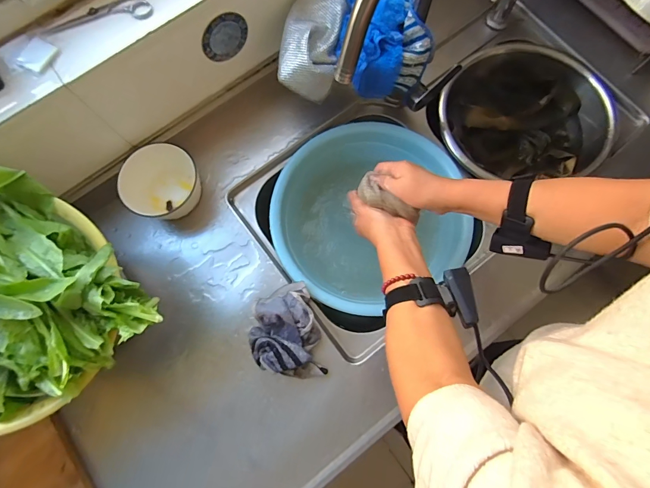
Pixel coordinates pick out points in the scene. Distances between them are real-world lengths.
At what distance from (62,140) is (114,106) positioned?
0.280 ft

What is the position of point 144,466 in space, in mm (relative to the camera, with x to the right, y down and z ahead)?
(-268, 332, 530)

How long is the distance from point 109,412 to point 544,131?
3.017 feet

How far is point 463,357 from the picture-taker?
37.0cm

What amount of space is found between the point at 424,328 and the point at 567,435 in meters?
0.19

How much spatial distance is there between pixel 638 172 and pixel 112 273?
99.9 cm

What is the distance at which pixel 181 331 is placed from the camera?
57.2 centimetres

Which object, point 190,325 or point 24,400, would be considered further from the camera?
point 190,325

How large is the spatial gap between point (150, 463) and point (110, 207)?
41.9cm

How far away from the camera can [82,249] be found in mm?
451

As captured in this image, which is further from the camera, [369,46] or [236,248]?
[236,248]

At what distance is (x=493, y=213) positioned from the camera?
44.7cm

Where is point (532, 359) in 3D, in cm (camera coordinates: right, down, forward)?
(17.4, 9.7, 29.9)

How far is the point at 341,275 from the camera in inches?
26.28

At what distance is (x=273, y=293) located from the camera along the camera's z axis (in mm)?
583

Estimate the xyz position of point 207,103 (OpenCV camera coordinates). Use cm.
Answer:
(-20.2, -24.2, 61.3)

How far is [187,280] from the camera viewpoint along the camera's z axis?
59.1 cm

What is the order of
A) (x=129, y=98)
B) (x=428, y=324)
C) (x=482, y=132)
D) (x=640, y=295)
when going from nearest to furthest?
(x=640, y=295) < (x=428, y=324) < (x=129, y=98) < (x=482, y=132)

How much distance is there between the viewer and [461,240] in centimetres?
62.6

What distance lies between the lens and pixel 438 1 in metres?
0.74

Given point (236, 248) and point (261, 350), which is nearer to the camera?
point (261, 350)

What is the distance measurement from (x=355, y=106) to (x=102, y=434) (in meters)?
0.69

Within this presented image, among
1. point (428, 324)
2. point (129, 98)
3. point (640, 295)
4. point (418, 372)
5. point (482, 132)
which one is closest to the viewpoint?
point (640, 295)
